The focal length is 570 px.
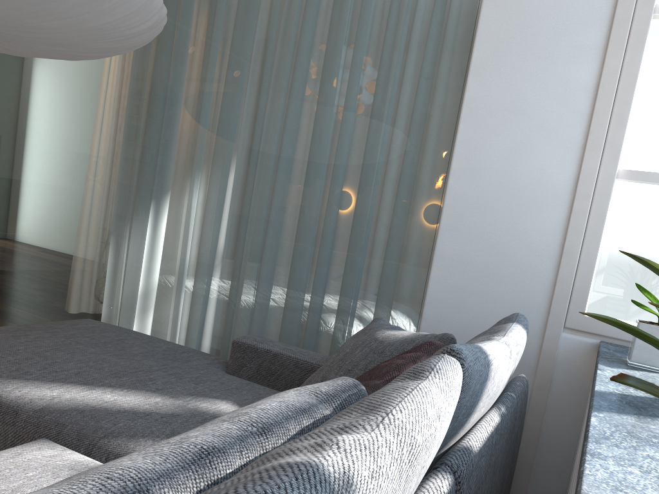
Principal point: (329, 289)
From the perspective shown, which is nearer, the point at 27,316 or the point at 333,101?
the point at 333,101

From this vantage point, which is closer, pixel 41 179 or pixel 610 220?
pixel 41 179

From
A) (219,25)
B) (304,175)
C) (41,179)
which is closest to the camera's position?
(304,175)

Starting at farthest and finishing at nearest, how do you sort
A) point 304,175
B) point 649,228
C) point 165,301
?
point 649,228 > point 165,301 > point 304,175

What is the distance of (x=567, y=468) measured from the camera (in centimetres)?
199

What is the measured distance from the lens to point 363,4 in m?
2.27

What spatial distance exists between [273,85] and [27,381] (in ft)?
5.06

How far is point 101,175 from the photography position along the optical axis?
2.94 metres

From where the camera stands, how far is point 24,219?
3.22m

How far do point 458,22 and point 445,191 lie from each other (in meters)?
0.62

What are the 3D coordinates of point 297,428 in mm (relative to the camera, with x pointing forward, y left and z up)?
(729, 41, -178)

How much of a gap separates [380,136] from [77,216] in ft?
5.71

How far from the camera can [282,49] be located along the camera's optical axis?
2441 millimetres

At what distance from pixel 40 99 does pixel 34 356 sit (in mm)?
1858

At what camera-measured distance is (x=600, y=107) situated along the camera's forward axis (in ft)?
6.23

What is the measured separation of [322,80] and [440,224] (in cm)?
79

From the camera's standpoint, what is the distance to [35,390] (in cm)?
164

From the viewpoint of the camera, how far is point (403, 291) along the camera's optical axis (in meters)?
2.24

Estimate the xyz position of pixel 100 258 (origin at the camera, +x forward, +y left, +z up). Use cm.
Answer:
(297, 120, 16)

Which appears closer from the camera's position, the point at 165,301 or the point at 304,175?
the point at 304,175

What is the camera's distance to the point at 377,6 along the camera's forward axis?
88.4 inches

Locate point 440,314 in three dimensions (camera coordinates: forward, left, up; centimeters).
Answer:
(218, -42, -9)

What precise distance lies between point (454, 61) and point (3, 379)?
1.87 meters
